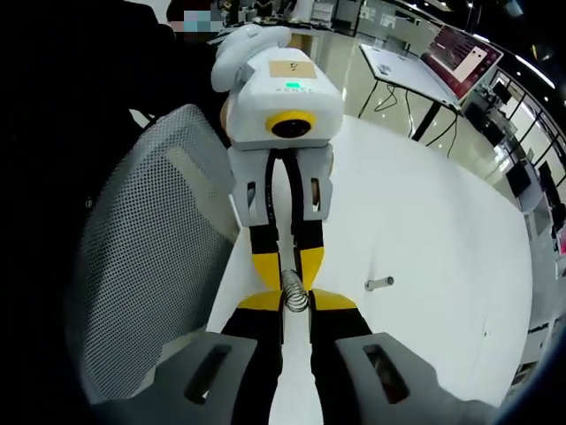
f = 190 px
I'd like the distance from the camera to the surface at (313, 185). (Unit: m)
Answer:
0.15 m
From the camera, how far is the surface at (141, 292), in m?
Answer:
0.15 m
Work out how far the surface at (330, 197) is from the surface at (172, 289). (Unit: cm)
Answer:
22 cm
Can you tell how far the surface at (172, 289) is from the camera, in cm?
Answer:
19 cm
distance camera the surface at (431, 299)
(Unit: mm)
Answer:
227 mm
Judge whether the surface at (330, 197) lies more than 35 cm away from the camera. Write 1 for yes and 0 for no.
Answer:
0
